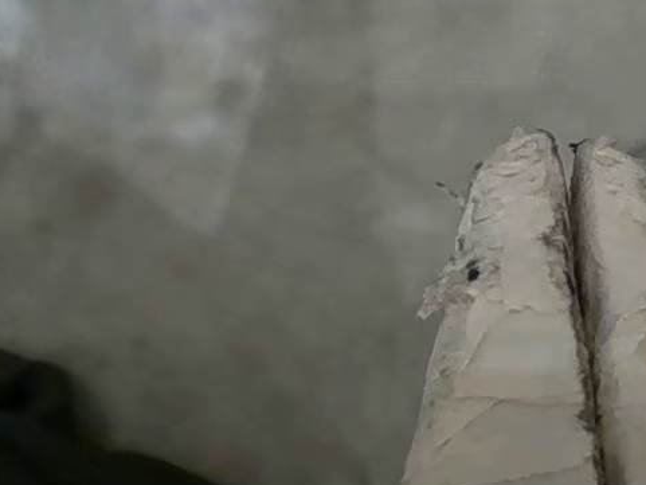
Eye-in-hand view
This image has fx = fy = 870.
1. I need to know which of the spot at (547, 89) and the spot at (250, 344) is farther from the camera. Answer in a sentence.
Out of the spot at (547, 89) and the spot at (250, 344), the one further from the camera is the spot at (250, 344).
2. is the spot at (625, 101) further away than 30 cm from cam
yes
3. Depth to the spot at (117, 383), please. Give it in cm. Answer in a sentence.
Judging by eye, the spot at (117, 383) is 58.1 cm from the camera.
4. Looking at this photo, what's the depth of the spot at (370, 448)? Give it in cm. Answer in a sentence.
In camera coordinates, the spot at (370, 448) has a depth of 55.4 cm.
5. need distance the spot at (297, 380) to the spot at (117, 383)
Give it in cm. Answer in a sentence.
The Euclidean distance from the spot at (297, 380) to the spot at (117, 383) measures 11.4 cm.
